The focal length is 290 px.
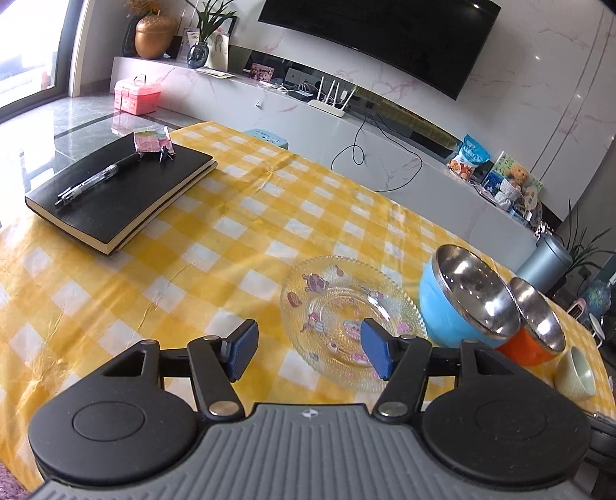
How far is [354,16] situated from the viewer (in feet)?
3.70

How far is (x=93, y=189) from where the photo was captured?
0.755 ft

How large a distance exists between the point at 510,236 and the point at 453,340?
1.62 meters

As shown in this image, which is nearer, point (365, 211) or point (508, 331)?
point (508, 331)

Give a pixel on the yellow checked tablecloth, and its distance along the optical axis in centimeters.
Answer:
(230,239), 28.9 centimeters

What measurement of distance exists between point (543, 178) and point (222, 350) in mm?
2091

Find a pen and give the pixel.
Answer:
(96,180)

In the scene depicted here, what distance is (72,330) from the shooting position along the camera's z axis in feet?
0.51

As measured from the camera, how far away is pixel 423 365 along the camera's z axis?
0.263 ft

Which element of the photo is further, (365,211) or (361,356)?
(365,211)

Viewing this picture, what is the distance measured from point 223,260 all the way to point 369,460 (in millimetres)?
242

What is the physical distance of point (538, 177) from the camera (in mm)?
1378

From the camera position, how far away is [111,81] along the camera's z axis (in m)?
1.48

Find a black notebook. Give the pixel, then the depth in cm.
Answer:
(119,192), 24.2 cm

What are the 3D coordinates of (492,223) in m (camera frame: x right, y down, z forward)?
(1.074, -0.197, 1.427)

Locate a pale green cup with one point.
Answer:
(575, 371)

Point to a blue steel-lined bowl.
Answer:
(462, 300)

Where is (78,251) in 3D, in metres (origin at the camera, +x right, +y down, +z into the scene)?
(-0.211, -0.005, 0.200)

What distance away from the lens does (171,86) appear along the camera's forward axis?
143.1 centimetres

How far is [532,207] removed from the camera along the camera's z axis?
4.650 feet

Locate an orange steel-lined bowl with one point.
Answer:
(535, 327)

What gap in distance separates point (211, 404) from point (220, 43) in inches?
76.84

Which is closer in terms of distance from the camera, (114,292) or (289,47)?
(114,292)
